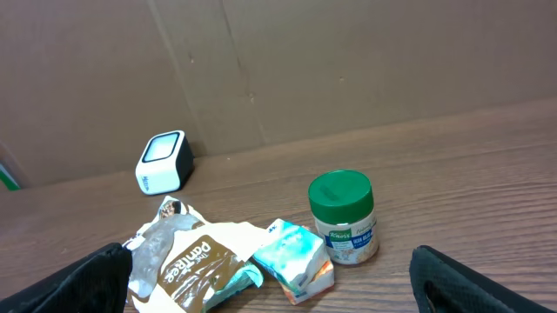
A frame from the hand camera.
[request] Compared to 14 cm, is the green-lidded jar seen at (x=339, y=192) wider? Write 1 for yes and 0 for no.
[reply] 0
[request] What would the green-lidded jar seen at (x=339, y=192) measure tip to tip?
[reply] Approximately 9.9 cm
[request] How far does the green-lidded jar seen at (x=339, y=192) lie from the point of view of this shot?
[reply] Approximately 28.1 cm
